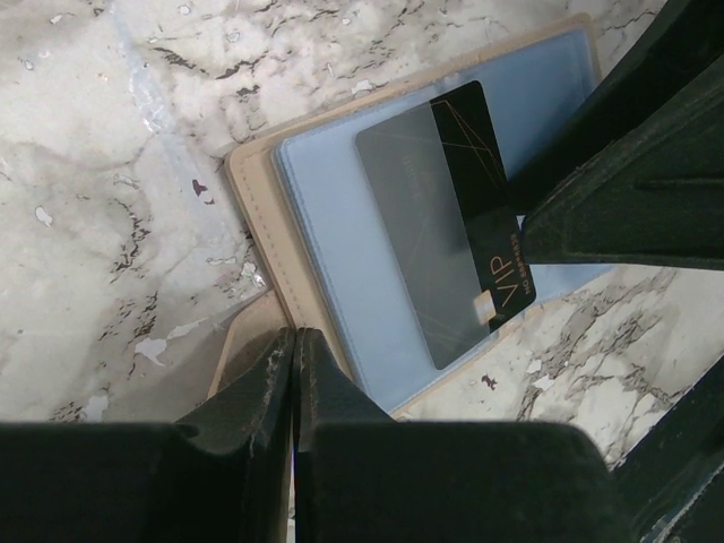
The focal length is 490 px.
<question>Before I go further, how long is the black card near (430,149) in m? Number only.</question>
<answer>0.084</answer>
